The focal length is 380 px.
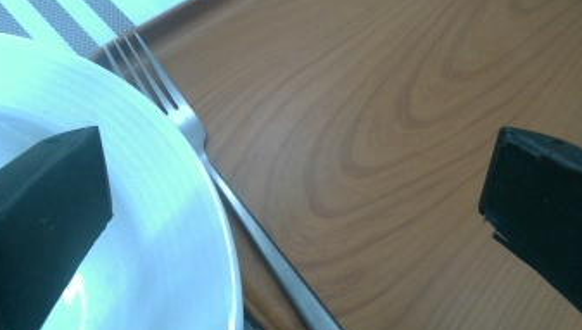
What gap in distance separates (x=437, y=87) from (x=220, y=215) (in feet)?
0.506

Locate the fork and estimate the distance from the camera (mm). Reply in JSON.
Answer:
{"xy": [251, 218], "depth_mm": 164}

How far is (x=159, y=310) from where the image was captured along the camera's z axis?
12.3 cm

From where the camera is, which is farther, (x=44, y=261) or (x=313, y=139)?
(x=313, y=139)

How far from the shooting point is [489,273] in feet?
0.594

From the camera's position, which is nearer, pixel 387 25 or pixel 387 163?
pixel 387 163

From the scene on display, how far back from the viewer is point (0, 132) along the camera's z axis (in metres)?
0.140

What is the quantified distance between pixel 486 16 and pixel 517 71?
44mm

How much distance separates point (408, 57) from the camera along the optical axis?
22.6 centimetres

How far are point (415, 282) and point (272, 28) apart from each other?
153 mm

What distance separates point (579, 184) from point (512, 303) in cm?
13.6

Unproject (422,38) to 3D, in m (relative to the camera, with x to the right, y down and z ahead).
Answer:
(0.080, -0.077, 0.235)

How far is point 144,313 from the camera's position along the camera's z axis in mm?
125

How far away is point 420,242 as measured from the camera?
17.9 cm

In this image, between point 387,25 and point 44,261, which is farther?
point 387,25

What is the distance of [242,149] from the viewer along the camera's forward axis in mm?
180

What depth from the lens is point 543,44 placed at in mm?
259

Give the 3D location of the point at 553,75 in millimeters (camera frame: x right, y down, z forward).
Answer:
(167, -57, 249)
